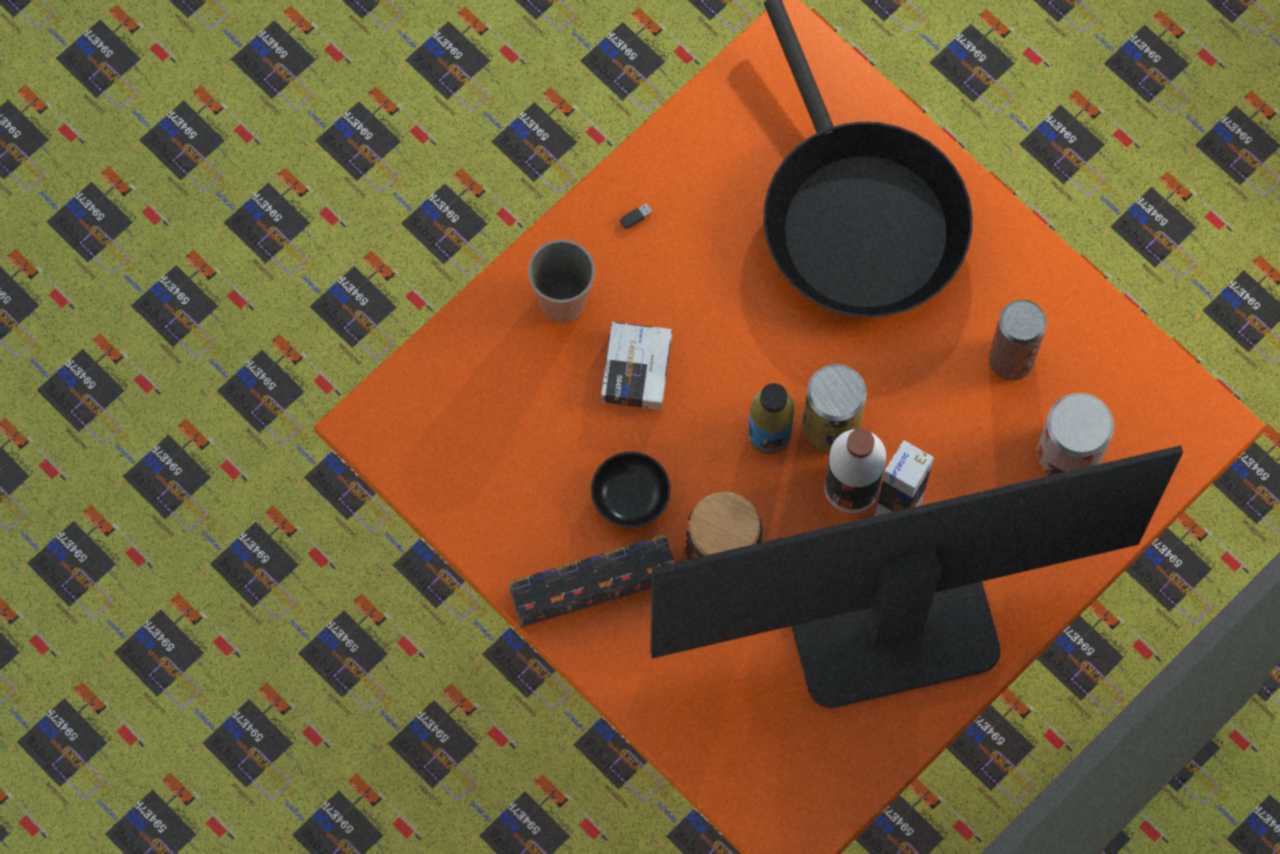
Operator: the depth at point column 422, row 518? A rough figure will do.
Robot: ~4.1 m
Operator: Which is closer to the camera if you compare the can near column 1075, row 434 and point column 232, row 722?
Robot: The can near column 1075, row 434
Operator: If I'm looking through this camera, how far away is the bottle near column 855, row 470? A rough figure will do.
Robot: ~4.0 m
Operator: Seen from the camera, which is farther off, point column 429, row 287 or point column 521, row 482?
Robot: Point column 429, row 287
